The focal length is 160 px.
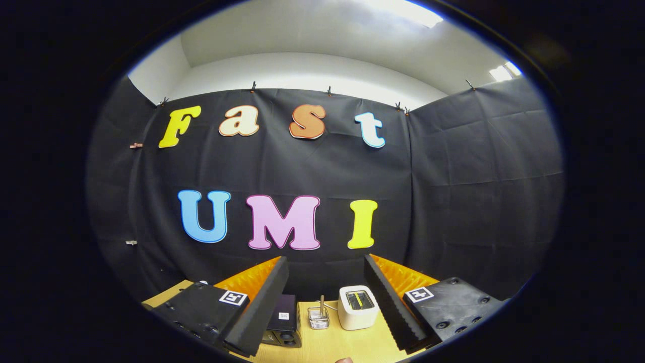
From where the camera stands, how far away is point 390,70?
1.276m

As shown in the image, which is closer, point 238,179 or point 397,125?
point 238,179

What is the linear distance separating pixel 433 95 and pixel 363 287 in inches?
86.84

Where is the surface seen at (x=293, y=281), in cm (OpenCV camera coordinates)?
(-18.2, 57.5, 74.7)

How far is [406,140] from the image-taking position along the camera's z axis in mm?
1049

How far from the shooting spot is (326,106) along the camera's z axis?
952mm

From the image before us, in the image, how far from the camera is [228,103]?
2.695ft

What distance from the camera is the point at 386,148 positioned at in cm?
99.3

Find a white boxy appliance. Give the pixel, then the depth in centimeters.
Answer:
[358,307], 40.0 centimeters

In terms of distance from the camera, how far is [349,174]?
2.983 ft

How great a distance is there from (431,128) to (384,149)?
14.78 inches

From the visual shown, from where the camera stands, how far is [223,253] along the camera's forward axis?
0.697 meters

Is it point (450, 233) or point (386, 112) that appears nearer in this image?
point (450, 233)

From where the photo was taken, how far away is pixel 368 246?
86.1 cm

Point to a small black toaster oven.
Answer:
(283, 322)

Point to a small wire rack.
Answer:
(318, 317)

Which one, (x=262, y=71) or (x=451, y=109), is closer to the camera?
(x=451, y=109)

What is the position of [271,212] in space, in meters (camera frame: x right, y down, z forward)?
(-0.279, 0.140, 0.791)

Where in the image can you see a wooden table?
(342, 345)

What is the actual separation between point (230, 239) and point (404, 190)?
1.067 m

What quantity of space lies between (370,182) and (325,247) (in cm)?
48.0
